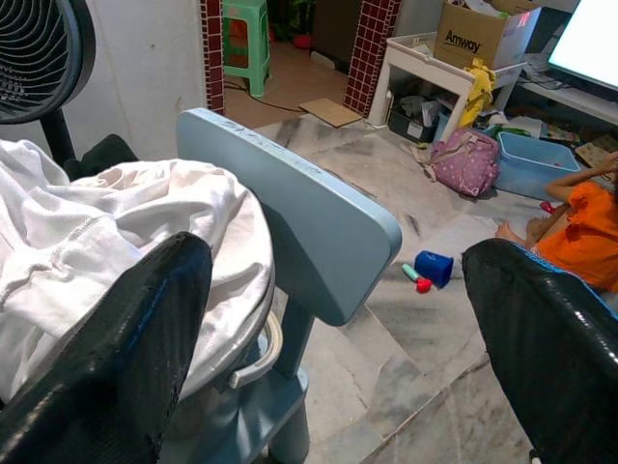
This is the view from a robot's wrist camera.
### So how far is pixel 525,314 from pixel 244,436?
A: 5 in
B: 24 in
C: 11 in
D: 52 in
B

### Check whether the distance from the camera to pixel 92,44 exceeds 14 in.
A: No
B: Yes
B

### If I'm looking through this camera, how far away is pixel 395,391?
A: 84 in
B: 39 in
C: 18 in
B

### Would you say pixel 196,37 is behind pixel 53,135, depth-wise, from the camera's view?
A: Yes
B: No
A

